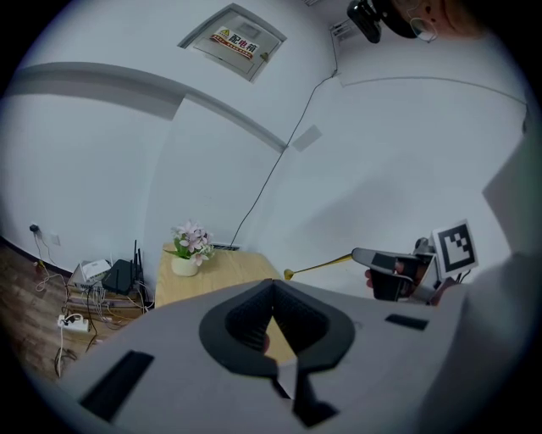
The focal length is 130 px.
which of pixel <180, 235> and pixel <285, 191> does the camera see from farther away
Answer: pixel <285, 191>
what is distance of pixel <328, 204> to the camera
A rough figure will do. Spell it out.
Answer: sixty-two centimetres
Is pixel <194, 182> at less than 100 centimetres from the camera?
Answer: yes
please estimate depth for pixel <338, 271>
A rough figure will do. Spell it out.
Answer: fifty-one centimetres
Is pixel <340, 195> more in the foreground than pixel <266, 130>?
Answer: yes
